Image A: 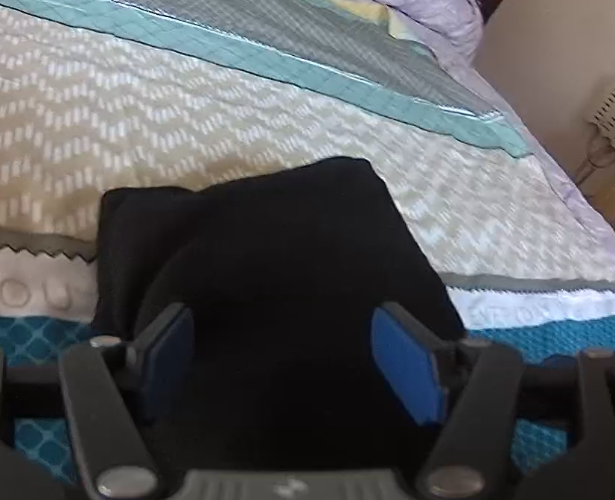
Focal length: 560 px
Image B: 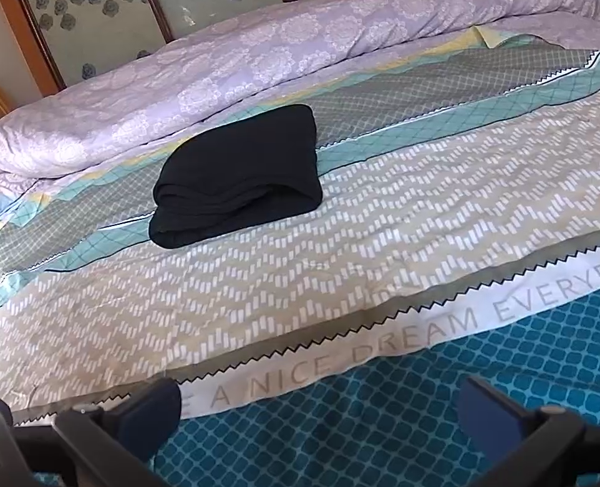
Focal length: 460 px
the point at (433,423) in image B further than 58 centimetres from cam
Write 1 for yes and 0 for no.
0
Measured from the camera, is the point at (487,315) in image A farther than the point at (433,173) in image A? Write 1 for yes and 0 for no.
0
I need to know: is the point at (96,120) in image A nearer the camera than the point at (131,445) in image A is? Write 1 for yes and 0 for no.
0
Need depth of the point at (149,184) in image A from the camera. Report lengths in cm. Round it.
36
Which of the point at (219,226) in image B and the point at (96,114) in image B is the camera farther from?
point at (96,114) in image B
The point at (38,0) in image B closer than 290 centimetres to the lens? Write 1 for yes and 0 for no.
1
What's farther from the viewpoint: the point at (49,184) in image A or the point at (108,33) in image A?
point at (108,33) in image A
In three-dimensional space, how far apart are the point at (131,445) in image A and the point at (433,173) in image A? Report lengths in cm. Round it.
61
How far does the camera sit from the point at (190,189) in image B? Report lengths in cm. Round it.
52
